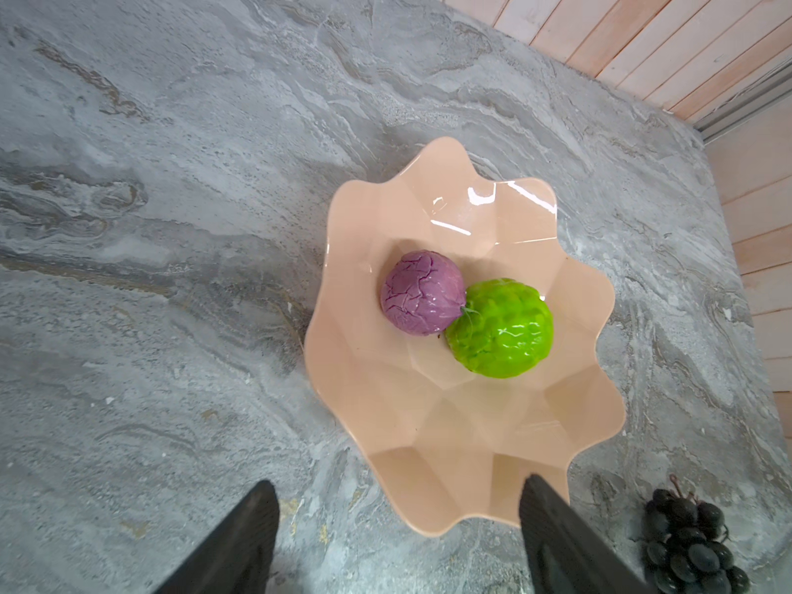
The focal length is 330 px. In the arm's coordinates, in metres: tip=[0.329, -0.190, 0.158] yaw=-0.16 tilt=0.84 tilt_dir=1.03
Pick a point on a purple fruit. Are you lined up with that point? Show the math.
Purple fruit: pixel (422, 289)
Where the gripper would land if lowered straight down: (310, 452)
Error right in the image ≈ 0.055 m
Error up in the image ≈ 0.094 m
Image right, in the arm's axes = (cos(yaw), sin(yaw)) = (cos(-0.16), sin(-0.16)) = (0.987, -0.159)
Image up, in the arm's axes = (-sin(yaw), cos(yaw)) = (0.159, 0.987)
Move = error right × image right + error up × image up = 0.055 × (0.987, -0.159) + 0.094 × (0.159, 0.987) = (0.069, 0.084) m
Target = tip + move = (0.329, -0.190) + (0.069, 0.084) = (0.398, -0.106) m
Distance to move = √(0.069² + 0.084²) = 0.109 m
Lined up (within 0.02 m)? 0.109 ≥ 0.02, so no
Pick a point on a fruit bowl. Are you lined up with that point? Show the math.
Fruit bowl: pixel (452, 431)
Where the gripper would land if lowered straight down: (310, 452)
Error right in the image ≈ 0.100 m
Error up in the image ≈ 0.010 m
Image right, in the arm's axes = (cos(yaw), sin(yaw)) = (cos(-0.16), sin(-0.16)) = (0.987, -0.159)
Image up, in the arm's axes = (-sin(yaw), cos(yaw)) = (0.159, 0.987)
Move = error right × image right + error up × image up = 0.100 × (0.987, -0.159) + 0.010 × (0.159, 0.987) = (0.100, -0.006) m
Target = tip + move = (0.329, -0.190) + (0.100, -0.006) = (0.429, -0.196) m
Distance to move = √(0.100² + (-0.006)²) = 0.100 m
Lined up (within 0.02 m)? 0.100 ≥ 0.02, so no
